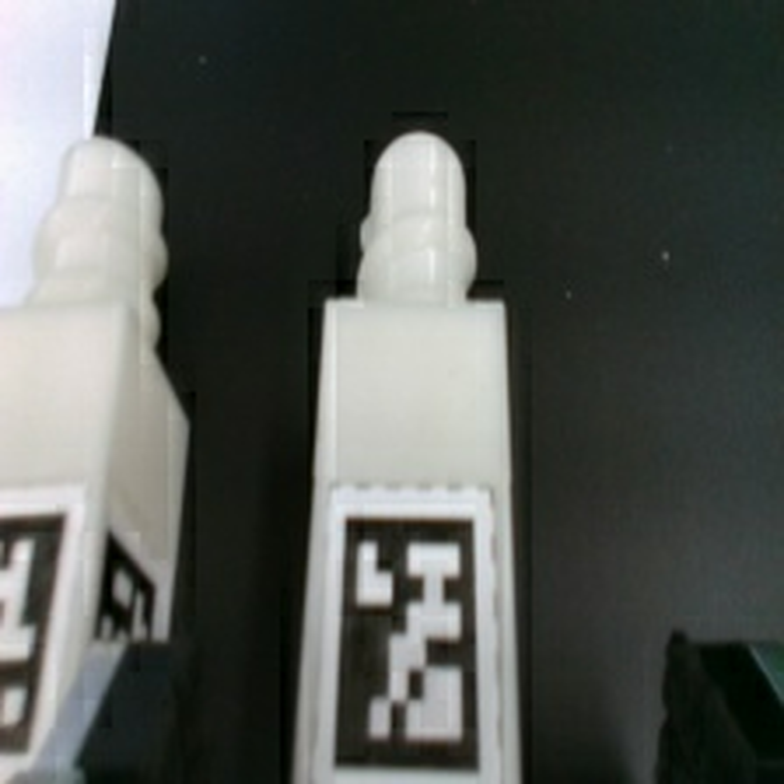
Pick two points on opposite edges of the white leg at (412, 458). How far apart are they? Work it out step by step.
Real span ≈ 3.0 cm
Opposite edges: (316, 458), (509, 458)
Span in the image = 509 − 316 = 193 px
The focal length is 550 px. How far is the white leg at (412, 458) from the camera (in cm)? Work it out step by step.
Depth = focal length × real span / span in the image = 550 × 3.0 / 193 = 8.5 cm
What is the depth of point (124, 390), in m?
0.092
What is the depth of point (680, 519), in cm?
11.3
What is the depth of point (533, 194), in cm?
13.6
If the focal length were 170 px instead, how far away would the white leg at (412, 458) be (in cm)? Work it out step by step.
Depth = focal length × real span / span in the image = 170 × 3.0 / 193 = 2.6 cm
